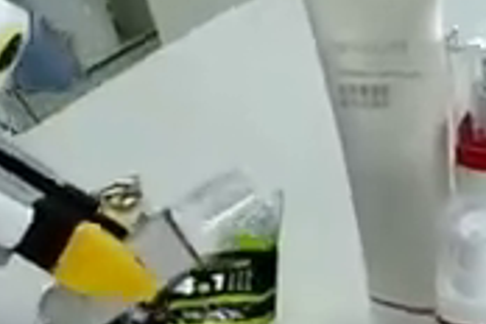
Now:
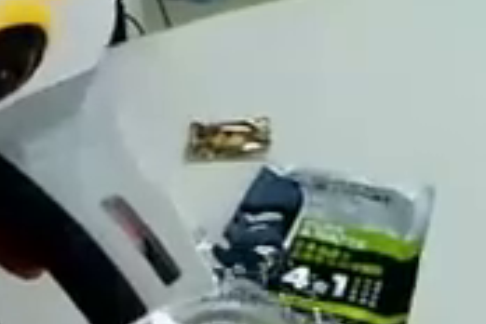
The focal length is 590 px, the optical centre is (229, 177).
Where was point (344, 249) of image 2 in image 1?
[216, 255]
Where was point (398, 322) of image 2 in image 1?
[270, 294]
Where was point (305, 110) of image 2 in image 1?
[170, 157]
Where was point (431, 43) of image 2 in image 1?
[264, 68]
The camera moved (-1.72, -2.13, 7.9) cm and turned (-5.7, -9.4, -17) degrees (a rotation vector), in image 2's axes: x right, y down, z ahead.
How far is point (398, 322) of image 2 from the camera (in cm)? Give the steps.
Same point in image 1: (270, 294)
Lens distortion: too large to triangulate
Estimated depth ≈ 27.2 cm
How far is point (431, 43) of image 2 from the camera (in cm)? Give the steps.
Same point in image 1: (264, 68)
Lens distortion: too large to triangulate
Estimated depth ≈ 62.1 cm
